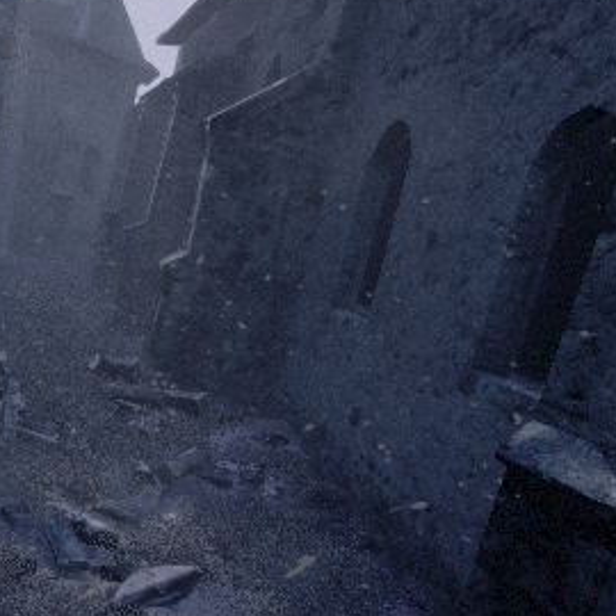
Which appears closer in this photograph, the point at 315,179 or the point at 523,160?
the point at 523,160

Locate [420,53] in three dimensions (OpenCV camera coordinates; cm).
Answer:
(107, -258, 781)

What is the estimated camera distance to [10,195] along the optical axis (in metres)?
21.4

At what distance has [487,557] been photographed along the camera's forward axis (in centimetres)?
352

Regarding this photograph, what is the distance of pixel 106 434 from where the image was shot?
7.52 m

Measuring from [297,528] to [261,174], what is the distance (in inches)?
186

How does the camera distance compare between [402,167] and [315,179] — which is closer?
[402,167]

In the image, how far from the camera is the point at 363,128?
8757 millimetres

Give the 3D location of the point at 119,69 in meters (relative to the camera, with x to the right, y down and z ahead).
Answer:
(-7.03, -8.71, 26.24)

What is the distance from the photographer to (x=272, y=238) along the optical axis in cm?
945

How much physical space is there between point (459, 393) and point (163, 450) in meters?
3.29

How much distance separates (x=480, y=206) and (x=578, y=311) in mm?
2887

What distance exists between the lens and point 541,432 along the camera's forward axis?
137 inches

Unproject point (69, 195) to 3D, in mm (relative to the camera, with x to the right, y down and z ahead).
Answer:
(-8225, -3841, 24025)

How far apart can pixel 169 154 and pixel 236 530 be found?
8590mm

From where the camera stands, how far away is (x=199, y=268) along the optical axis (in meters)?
9.18

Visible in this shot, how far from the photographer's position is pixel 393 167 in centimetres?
832

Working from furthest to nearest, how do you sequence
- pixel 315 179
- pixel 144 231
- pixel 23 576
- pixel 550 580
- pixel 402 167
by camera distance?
pixel 144 231 → pixel 315 179 → pixel 402 167 → pixel 23 576 → pixel 550 580

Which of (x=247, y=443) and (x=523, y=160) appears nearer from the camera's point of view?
(x=523, y=160)

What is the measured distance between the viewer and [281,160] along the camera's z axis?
30.6 feet

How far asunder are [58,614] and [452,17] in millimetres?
6276

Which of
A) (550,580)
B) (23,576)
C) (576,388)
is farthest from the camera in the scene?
(23,576)

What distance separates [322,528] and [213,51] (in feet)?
41.0
